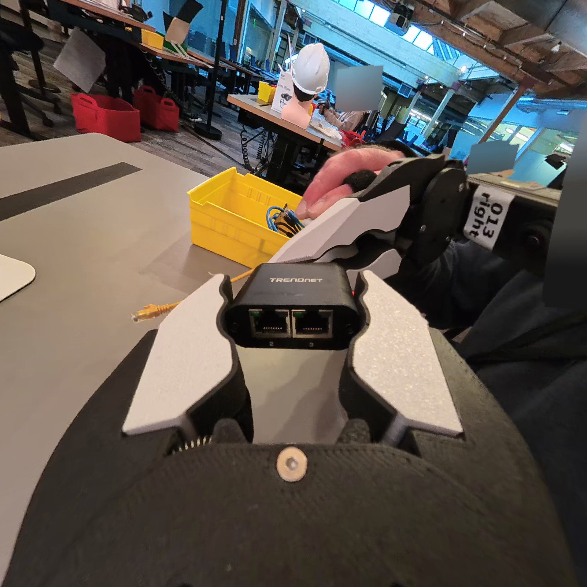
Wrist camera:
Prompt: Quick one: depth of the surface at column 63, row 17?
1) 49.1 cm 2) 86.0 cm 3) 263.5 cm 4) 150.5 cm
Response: 4

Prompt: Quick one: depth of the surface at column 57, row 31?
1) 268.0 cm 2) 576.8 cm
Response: 1

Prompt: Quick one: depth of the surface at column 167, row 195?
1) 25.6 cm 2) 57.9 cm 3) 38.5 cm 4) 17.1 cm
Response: 2

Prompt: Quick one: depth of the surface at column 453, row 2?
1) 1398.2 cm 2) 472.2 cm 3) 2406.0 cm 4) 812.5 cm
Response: 2

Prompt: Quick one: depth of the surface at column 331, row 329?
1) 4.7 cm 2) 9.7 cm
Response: 2

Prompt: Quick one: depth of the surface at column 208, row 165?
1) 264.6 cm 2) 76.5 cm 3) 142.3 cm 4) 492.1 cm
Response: 1

